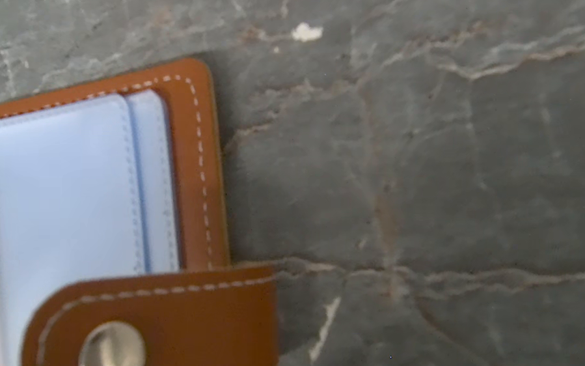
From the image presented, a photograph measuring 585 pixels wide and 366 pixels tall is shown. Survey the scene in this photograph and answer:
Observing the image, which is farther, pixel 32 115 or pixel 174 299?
pixel 32 115

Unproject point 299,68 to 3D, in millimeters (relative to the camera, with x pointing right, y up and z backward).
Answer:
(0, 23, -99)

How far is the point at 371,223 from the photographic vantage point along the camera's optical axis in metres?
0.094

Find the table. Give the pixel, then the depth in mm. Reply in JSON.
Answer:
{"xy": [556, 167], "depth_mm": 91}

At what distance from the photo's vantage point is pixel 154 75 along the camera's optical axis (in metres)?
0.095

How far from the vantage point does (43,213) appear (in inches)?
3.61

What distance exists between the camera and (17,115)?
3.88 inches

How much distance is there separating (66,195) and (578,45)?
0.348 ft

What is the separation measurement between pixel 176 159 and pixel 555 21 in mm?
78

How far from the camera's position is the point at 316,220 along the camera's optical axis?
9.5cm

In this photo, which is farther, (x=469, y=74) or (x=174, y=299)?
(x=469, y=74)

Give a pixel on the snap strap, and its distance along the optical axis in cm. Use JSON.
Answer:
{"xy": [198, 342], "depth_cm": 7.0}

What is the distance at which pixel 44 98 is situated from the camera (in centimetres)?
9.8

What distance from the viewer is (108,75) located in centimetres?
10.4

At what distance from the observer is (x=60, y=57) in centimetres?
10.6

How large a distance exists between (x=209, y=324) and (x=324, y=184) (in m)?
0.038

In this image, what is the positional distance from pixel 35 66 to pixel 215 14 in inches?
1.88

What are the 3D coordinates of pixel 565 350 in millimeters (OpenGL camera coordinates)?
(51, -31, -87)
